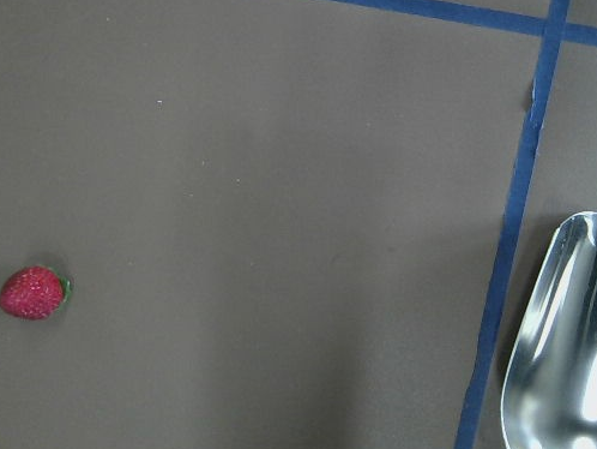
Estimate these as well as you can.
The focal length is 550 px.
**Question:** In the real world, how wide is the strawberry?
**Answer:** 3.1 centimeters, roughly.

**Question:** From this vantage point, how far off is the strawberry?
**Answer:** 31.5 centimeters, roughly.

